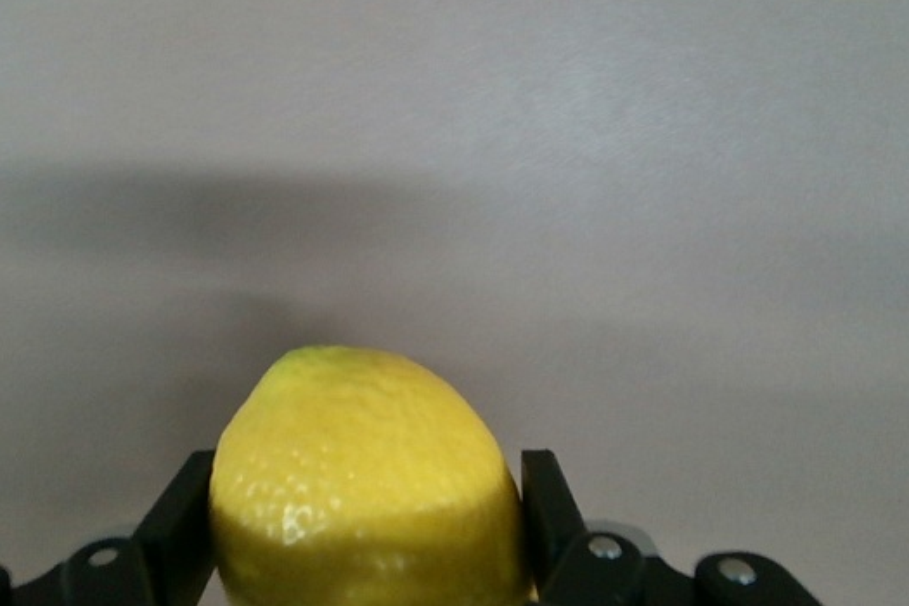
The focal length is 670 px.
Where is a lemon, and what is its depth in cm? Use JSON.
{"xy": [366, 509], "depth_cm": 12.2}
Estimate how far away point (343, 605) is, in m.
0.116
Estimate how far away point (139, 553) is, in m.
0.111
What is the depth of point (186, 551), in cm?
12.6
